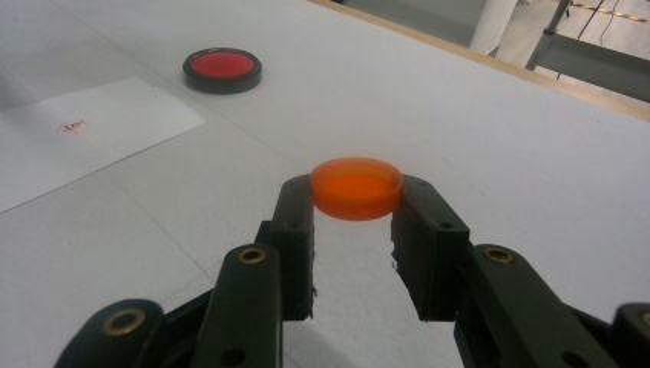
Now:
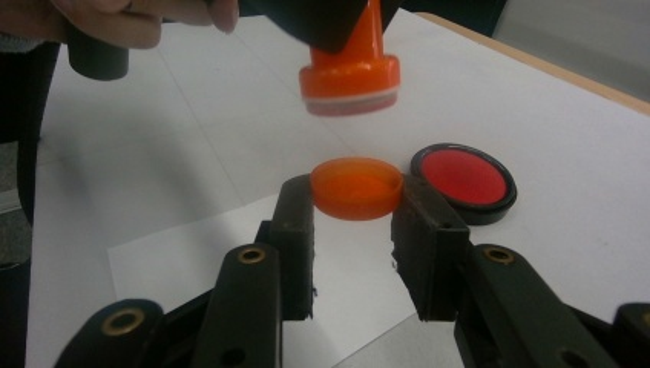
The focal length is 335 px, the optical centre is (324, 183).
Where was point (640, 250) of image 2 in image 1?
[340, 94]
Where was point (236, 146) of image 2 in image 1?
[33, 68]
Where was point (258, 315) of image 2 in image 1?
on the gripper
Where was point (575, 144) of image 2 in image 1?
[326, 46]
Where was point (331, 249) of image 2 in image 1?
[112, 117]
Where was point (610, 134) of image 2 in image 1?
[354, 39]
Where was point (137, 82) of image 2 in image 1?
out of view
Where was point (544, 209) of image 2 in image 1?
[286, 81]
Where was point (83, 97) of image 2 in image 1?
out of view
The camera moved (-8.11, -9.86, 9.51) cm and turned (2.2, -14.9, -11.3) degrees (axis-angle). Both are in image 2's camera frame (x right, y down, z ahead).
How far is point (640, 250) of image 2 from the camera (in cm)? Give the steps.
In image 1: (340, 94)
Lens distortion: small
Without the rotation = (340, 94) rotated by (-2.2, 14.9, 11.3) degrees = (446, 117)
Shift in x = 446 - 640 = -194 px
Pixels from centre = 446 - 324 = 122 px
Depth = (focal length * move right - pixels from centre * move ahead) / shift = (335 * (-8.11) - 122 * 9.51) / (-194) = (-2716.85 - 1160.22) / (-194) = -3877.07 / (-194) = 20.0 cm
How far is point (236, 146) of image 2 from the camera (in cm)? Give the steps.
In image 1: (33, 68)
Lens distortion: small
Without the rotation = (33, 68) rotated by (-2.2, 14.9, 11.3) degrees = (183, 60)
Shift in y = 60 - 146 = -86 px
Pixels from centre = 60 - 183 = -123 px
Depth = (focal length * move down - pixels from centre * move ahead) / shift = (335 * (-9.86) - (-123) * 9.51) / (-86) = (-3303.1 - (-1169.73)) / (-86) = -2133.37 / (-86) = 24.8 cm
